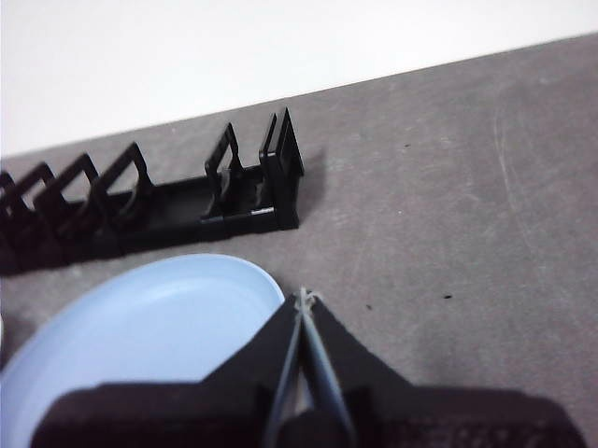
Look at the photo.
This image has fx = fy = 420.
Question: To get the tool pointing straight at the blue plate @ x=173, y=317, which way do I go and by how much?
A: left: 4.1 inches / up: 4.6 inches
B: right: 4.1 inches / up: 4.6 inches
C: left: 4.1 inches / down: 4.6 inches
D: right: 4.1 inches / down: 4.6 inches
Answer: C

Question: How far forward, along the gripper's axis, is the blue plate from the tips of the jaws?
A: 6.6 inches
B: 1.4 inches
C: 3.0 inches
D: 14.4 inches
Answer: A

